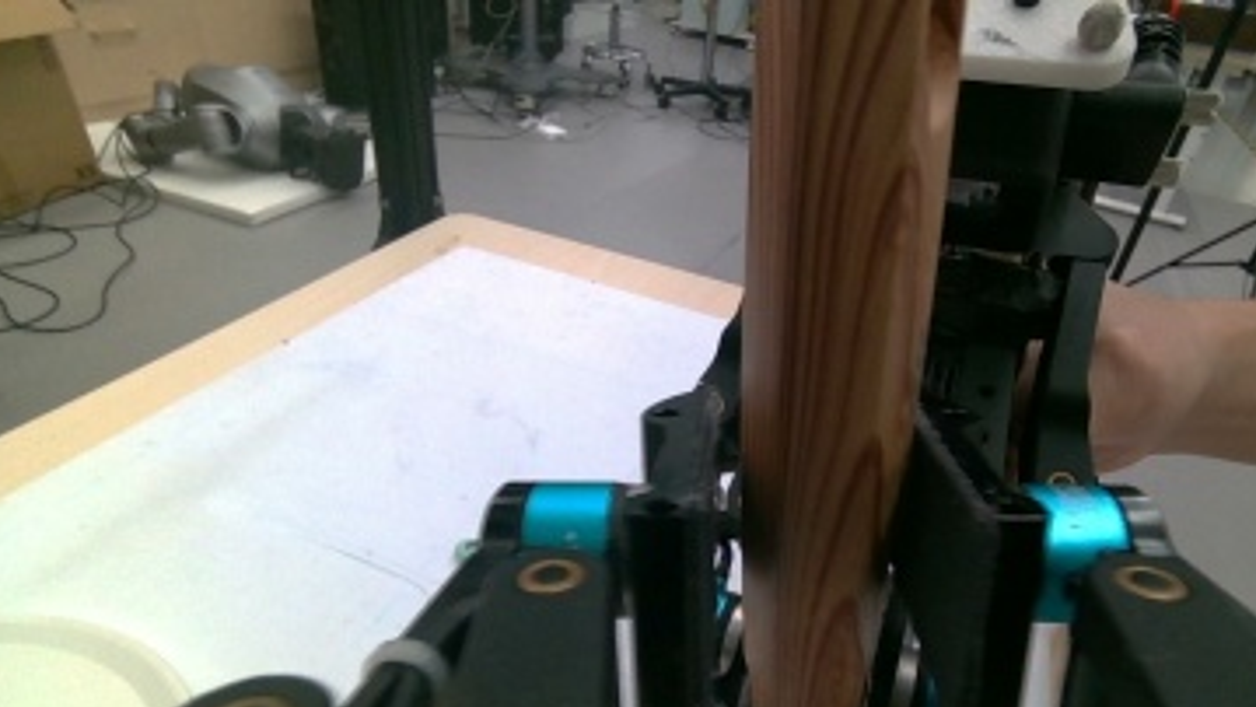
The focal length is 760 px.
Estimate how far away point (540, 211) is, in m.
2.315
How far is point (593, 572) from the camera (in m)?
0.070
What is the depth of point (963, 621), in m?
0.075
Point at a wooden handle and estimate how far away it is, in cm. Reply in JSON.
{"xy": [858, 61], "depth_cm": 6.9}
